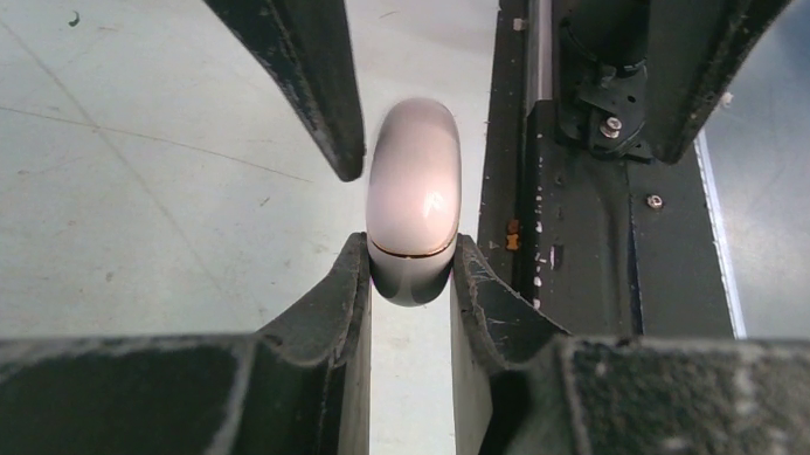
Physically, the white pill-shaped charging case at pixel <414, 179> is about 2.2 in in length.
